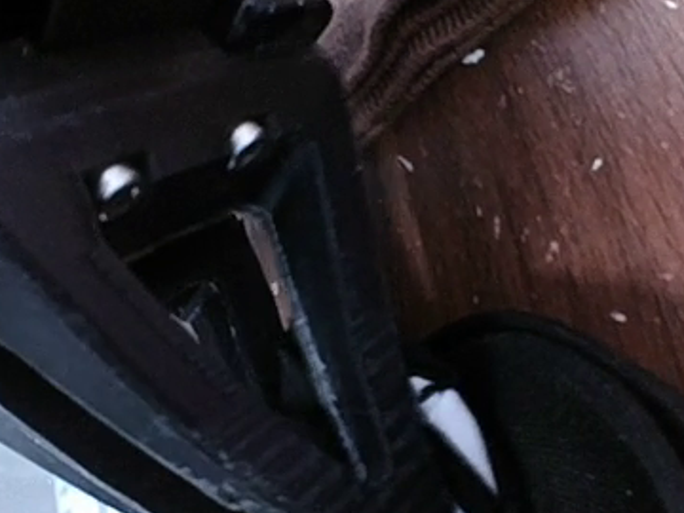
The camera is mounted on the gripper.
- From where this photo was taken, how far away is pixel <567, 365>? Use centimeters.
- 8.2 cm
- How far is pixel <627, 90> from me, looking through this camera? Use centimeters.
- 8.6 cm
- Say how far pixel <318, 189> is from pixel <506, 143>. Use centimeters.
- 3.3 cm
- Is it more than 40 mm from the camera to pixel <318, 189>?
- Yep
